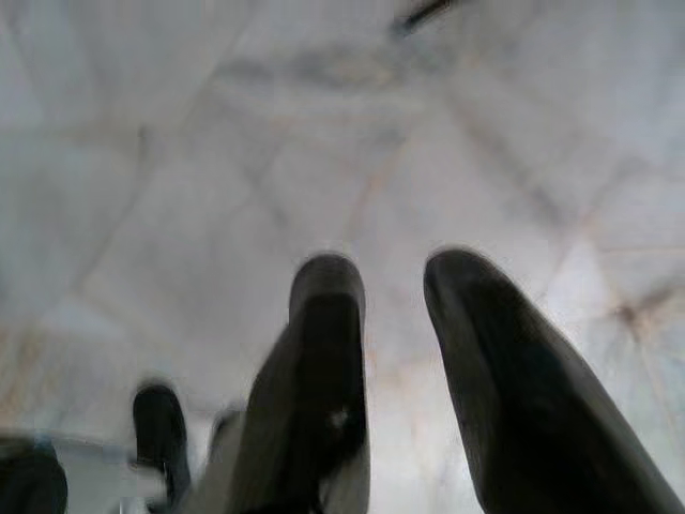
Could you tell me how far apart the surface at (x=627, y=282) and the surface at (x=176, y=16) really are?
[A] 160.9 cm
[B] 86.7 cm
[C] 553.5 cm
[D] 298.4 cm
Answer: B
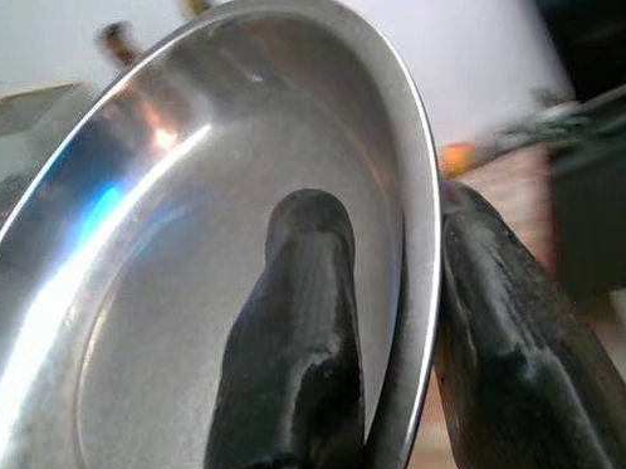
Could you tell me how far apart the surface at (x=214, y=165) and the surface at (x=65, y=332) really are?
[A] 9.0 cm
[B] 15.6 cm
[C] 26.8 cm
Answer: A
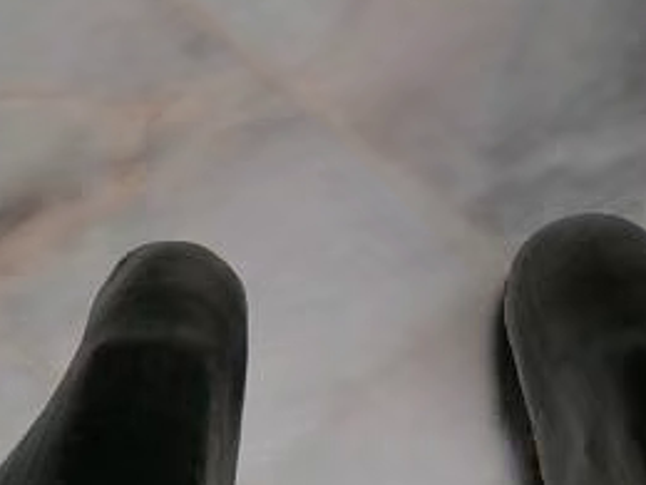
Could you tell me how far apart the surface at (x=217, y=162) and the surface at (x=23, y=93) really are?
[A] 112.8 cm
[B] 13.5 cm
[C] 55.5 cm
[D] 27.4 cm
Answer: B
